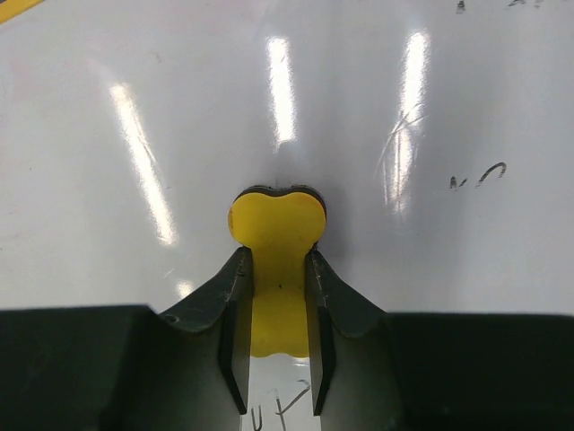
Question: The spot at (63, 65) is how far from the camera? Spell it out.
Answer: thirteen centimetres

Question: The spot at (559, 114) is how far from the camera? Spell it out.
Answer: twelve centimetres

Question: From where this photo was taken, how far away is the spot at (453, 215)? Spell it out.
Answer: fifteen centimetres

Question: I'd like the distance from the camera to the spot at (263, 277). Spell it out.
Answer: fourteen centimetres

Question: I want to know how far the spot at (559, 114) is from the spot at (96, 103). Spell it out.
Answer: seventeen centimetres

